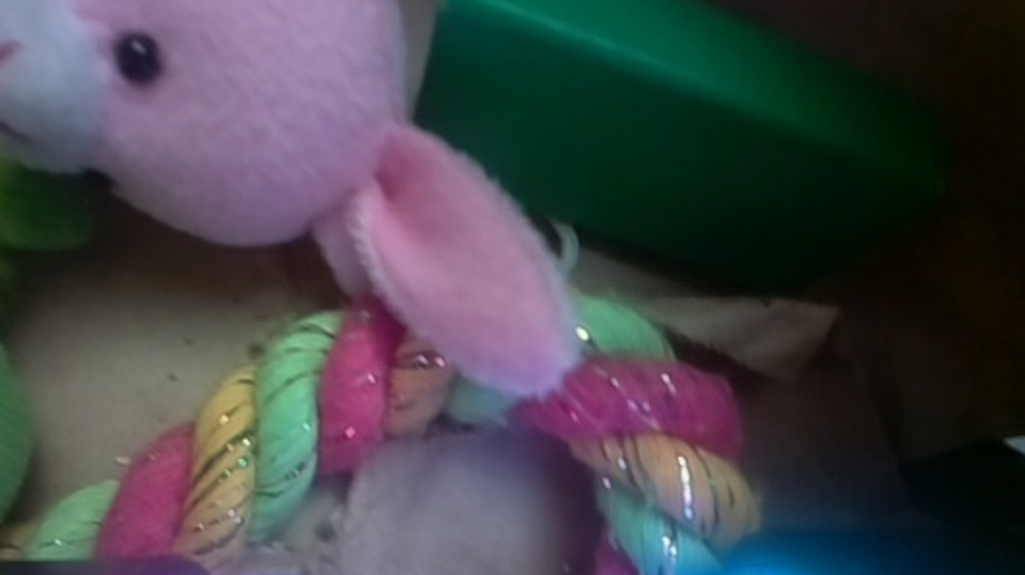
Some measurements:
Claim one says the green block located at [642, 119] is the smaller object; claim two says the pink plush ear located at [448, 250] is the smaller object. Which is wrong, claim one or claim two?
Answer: claim one
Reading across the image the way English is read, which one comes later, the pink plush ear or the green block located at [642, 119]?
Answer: the green block
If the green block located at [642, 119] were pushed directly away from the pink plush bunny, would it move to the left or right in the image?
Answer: right
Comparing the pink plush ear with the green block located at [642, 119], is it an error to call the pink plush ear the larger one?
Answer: yes
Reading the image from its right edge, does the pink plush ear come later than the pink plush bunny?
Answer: no
